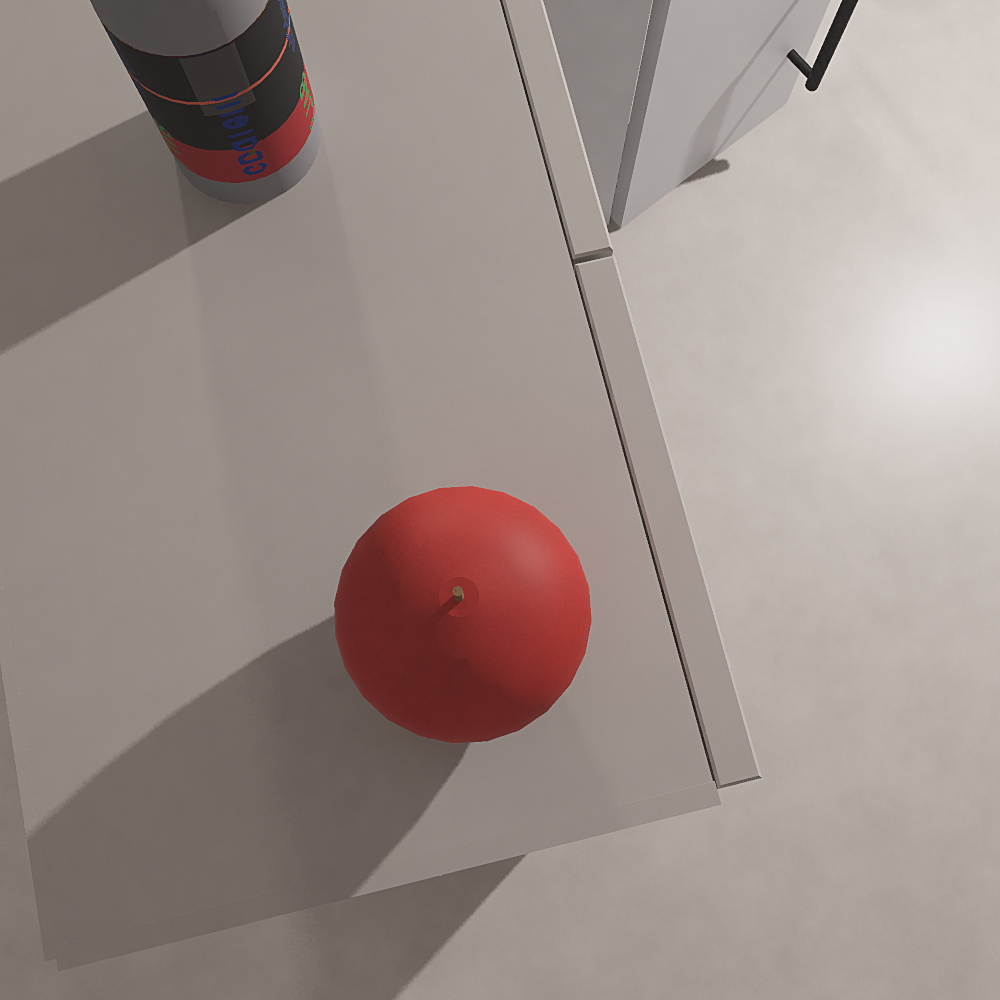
[INFO] true distance point (167, 541) to point (845, 864): 73.2 cm.
[INFO] point (686, 169) behind point (215, 840) (depth): 68.9 cm.
[INFO] point (167, 541) depth from viewpoint: 38.0 cm.
